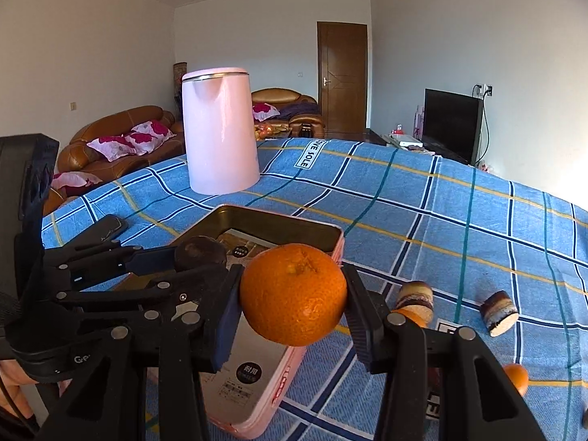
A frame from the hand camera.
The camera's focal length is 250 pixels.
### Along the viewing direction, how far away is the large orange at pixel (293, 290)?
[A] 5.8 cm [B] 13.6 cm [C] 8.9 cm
C

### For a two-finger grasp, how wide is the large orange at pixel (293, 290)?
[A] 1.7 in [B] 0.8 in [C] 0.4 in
A

